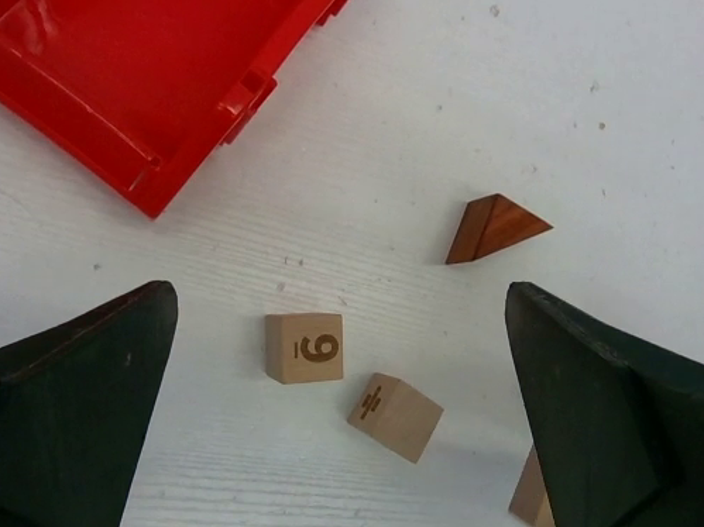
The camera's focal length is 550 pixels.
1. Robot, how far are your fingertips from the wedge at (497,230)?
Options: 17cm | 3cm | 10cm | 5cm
17cm
